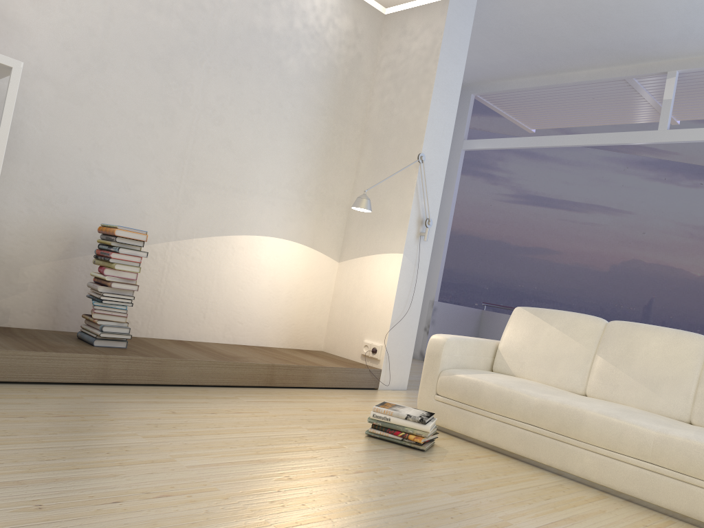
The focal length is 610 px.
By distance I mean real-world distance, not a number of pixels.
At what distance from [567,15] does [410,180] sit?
235cm

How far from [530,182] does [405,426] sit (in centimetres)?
876

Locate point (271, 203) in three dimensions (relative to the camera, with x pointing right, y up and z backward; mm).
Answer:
(-624, 474, -4752)

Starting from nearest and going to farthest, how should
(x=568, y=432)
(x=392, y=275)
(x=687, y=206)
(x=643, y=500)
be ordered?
(x=643, y=500), (x=568, y=432), (x=392, y=275), (x=687, y=206)

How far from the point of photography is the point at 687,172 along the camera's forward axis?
10.8 metres

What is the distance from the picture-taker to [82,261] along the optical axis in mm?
3790

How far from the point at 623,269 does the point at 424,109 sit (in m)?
7.42

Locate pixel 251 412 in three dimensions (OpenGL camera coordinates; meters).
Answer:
(-0.54, -0.79, -3.24)

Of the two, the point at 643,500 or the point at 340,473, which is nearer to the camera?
the point at 340,473

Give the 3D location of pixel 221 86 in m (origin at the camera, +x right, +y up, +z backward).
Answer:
(-0.93, 1.26, -4.34)

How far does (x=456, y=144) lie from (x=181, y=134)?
453 cm

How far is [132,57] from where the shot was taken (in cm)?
388

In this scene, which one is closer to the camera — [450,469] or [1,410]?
[1,410]

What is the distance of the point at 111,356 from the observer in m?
3.25

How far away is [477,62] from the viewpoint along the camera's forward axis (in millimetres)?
7064

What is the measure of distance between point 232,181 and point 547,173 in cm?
797

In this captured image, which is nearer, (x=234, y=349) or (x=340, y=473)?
(x=340, y=473)

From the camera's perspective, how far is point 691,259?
10.7 meters

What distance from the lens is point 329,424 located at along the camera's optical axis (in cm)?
331

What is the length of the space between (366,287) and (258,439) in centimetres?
242

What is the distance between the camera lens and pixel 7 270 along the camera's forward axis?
350 cm

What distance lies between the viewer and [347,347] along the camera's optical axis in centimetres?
508

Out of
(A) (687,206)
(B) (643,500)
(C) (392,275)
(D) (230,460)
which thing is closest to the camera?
(D) (230,460)
